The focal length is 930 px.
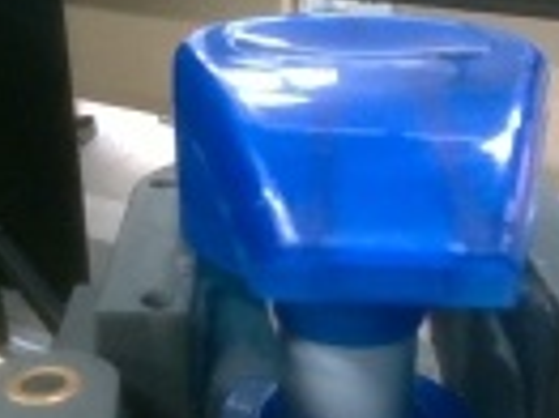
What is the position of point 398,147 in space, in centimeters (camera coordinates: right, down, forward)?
(0.9, -0.5, 7.4)

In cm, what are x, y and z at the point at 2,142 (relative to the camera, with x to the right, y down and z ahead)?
(-45.9, -11.0, 151.4)

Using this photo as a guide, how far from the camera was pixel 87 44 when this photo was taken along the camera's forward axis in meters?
1.982

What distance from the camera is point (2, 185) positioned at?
61.37 inches

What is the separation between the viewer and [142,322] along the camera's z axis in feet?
0.248

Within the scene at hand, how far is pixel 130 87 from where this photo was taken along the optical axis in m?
1.970

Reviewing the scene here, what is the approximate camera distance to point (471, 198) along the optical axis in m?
0.072

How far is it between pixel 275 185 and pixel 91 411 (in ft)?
0.071

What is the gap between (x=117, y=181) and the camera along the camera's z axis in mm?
2448

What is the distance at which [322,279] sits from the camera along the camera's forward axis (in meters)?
0.070

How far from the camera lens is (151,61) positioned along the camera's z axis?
6.268 feet

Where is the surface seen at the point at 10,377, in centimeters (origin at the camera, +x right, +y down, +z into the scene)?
(-2.1, 1.3, 7.1)

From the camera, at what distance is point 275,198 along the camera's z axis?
0.071 meters
